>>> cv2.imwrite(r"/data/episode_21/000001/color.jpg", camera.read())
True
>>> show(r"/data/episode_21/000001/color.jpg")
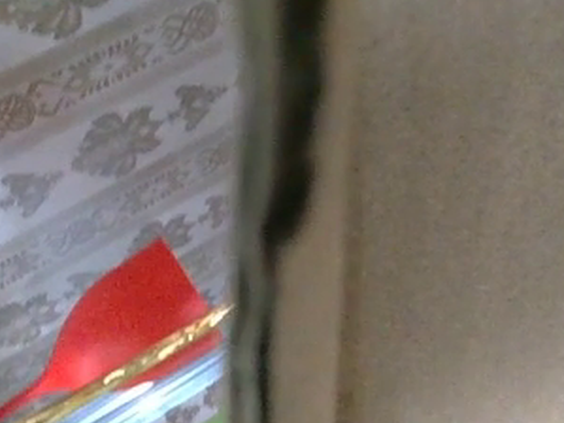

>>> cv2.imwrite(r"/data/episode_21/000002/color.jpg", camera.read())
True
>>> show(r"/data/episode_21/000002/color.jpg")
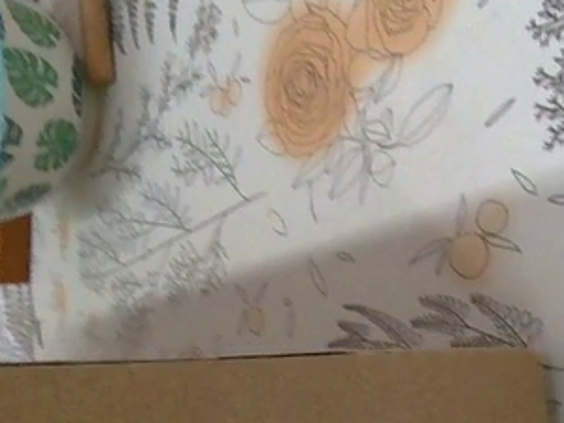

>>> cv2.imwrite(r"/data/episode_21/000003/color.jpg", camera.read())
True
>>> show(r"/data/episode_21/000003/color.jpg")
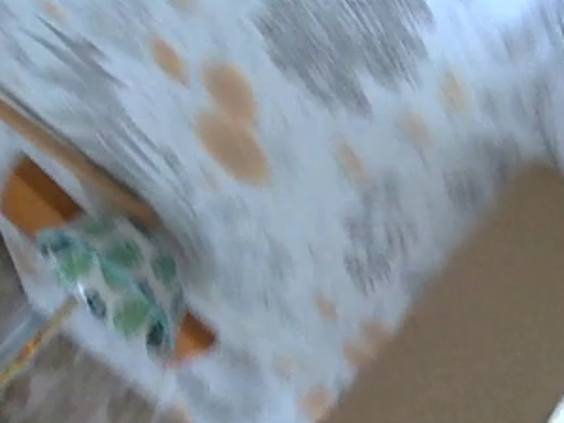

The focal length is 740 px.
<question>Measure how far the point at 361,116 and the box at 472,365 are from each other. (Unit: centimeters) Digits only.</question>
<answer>12.3</answer>
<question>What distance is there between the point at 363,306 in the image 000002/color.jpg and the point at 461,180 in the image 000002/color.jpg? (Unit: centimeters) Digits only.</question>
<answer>4.7</answer>
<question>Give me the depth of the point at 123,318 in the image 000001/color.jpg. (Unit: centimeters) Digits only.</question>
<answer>45.1</answer>
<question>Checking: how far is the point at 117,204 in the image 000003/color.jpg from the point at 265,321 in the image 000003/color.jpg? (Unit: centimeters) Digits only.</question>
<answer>13.1</answer>
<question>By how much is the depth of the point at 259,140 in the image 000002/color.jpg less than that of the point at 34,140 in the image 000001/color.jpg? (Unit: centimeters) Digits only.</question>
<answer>25.2</answer>
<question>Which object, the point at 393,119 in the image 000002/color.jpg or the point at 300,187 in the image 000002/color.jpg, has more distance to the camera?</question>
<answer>point at 300,187 in the image 000002/color.jpg</answer>
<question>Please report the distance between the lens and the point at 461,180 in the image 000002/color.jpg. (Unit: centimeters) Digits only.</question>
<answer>17.4</answer>
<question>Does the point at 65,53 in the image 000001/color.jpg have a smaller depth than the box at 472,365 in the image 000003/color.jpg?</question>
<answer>nope</answer>
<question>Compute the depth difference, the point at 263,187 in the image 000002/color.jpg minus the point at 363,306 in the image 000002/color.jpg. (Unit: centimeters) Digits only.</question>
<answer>3.7</answer>
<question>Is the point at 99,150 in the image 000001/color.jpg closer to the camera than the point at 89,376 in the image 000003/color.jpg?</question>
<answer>yep</answer>
